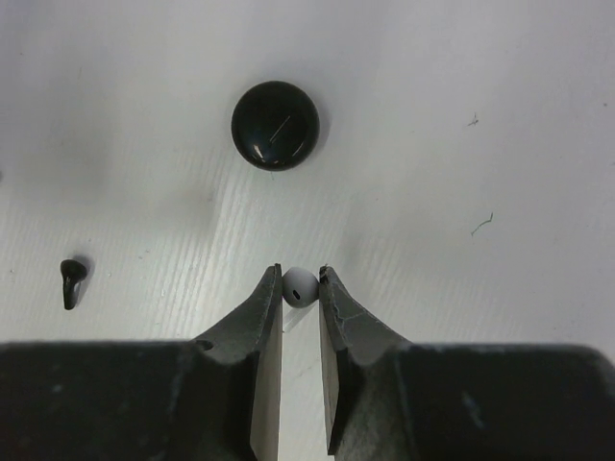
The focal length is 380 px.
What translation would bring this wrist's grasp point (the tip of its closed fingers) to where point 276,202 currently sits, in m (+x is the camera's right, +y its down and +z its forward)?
(-0.017, -0.035, 0.075)

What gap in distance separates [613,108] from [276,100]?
189 millimetres

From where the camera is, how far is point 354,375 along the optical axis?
46mm

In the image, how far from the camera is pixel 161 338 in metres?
0.236

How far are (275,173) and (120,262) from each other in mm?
113

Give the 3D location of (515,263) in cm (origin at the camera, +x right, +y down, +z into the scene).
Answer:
(12.2, 1.9, 21.8)

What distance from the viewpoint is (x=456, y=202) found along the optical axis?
218 millimetres

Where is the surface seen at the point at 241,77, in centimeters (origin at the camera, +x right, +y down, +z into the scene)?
(-3.9, -9.1, 22.0)

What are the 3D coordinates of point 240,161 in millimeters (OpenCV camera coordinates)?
(-40, -42, 224)

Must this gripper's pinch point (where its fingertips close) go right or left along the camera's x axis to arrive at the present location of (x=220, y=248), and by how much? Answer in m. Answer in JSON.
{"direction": "left", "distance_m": 0.051}

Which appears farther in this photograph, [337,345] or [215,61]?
[215,61]

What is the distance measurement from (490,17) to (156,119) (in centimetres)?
20.2

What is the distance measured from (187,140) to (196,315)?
0.353 feet

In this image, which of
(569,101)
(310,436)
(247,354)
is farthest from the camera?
(310,436)

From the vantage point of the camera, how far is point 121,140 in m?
0.228

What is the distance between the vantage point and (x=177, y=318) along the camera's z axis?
23.5 centimetres

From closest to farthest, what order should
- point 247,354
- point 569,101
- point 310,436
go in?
point 247,354 → point 569,101 → point 310,436

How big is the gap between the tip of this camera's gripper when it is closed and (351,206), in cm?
8.4

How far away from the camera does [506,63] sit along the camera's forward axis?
8.28 inches

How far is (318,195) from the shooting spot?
22.3 cm

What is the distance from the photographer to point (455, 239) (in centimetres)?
22.0

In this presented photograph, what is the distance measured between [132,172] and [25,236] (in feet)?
0.272

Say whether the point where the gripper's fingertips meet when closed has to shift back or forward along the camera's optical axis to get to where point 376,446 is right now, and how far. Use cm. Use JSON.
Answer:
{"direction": "back", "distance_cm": 10.1}

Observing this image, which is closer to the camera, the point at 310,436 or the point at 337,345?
the point at 337,345

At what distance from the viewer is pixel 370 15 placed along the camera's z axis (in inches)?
8.38

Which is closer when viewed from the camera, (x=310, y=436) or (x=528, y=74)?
(x=528, y=74)

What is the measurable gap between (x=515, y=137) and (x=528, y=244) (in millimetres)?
62
